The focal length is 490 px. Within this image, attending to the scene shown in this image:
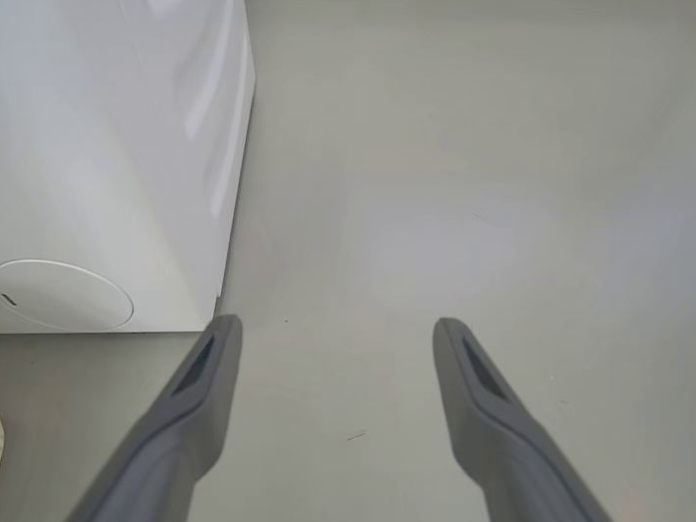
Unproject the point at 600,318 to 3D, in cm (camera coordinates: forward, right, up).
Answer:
(44.9, 22.8, -5.2)

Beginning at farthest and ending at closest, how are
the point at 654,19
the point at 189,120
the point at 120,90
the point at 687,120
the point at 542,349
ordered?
the point at 654,19
the point at 687,120
the point at 542,349
the point at 189,120
the point at 120,90

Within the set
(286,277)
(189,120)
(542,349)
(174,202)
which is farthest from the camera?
(286,277)

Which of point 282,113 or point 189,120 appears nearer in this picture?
point 189,120

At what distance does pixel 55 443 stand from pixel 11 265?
6.03 inches

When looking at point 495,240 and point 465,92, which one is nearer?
point 495,240

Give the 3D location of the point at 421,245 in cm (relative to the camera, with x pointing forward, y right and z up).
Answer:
(49.9, 7.4, 1.6)

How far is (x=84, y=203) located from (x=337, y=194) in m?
0.300

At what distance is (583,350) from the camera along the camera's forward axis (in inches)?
16.92

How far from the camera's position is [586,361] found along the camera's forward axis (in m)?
0.423

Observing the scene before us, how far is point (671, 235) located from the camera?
1.658 ft

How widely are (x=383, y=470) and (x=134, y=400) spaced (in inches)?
8.39

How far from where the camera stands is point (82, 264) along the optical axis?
1.099 feet

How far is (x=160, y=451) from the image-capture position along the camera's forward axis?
0.208 ft

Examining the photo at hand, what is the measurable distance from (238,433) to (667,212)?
1.600 ft

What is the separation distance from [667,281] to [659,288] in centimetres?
1.3

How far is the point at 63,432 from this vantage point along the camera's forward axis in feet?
1.263

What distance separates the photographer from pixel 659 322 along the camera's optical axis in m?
0.445

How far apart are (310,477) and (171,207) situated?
0.733 ft

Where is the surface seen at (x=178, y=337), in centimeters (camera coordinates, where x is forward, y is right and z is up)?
(43.5, -15.5, -7.0)

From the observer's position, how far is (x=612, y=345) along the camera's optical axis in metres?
0.432

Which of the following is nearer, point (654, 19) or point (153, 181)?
point (153, 181)

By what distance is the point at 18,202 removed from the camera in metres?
0.282
